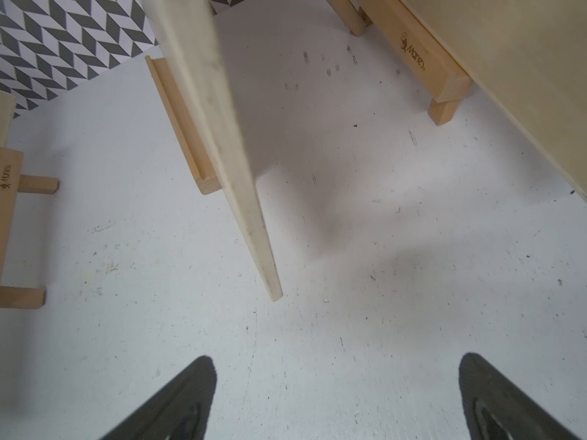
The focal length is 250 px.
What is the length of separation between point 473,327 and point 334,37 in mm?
309

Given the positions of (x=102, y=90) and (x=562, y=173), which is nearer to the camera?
(x=562, y=173)

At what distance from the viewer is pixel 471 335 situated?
156 millimetres

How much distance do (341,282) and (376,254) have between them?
0.117 ft

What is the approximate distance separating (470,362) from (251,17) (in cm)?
44.5

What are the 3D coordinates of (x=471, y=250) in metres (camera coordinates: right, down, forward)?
(0.133, 0.021, 0.172)

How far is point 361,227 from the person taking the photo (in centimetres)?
20.7

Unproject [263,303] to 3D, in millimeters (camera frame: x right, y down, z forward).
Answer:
(-25, 68, 217)

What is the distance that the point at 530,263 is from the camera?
0.16m

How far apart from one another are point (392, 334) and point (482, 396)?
0.348 feet

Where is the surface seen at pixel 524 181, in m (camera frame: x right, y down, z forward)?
(0.177, -0.028, 0.175)

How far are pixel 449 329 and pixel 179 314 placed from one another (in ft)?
0.76

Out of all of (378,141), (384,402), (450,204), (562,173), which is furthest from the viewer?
(378,141)

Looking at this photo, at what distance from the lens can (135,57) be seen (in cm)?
42.0

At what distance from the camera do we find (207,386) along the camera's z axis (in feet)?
0.29

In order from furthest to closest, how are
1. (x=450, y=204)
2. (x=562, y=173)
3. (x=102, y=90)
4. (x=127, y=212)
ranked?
(x=102, y=90), (x=127, y=212), (x=450, y=204), (x=562, y=173)

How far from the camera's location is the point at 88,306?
0.28 metres

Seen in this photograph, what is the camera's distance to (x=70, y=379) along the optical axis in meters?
0.26

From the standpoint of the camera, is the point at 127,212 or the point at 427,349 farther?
the point at 127,212

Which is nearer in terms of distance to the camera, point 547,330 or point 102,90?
point 547,330

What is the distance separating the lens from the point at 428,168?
0.20m

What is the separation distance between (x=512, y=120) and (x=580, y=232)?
0.09 metres

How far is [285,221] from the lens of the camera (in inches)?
9.28
